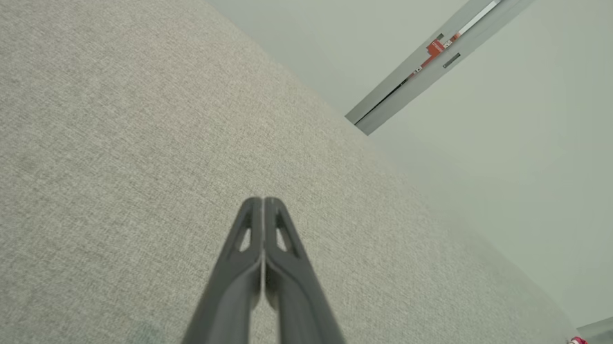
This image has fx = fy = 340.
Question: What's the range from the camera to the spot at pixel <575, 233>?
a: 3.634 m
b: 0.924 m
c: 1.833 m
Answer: b

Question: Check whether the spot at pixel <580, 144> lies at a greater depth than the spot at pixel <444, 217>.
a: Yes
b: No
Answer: a

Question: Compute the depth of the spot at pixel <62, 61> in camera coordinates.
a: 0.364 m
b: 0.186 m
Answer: b

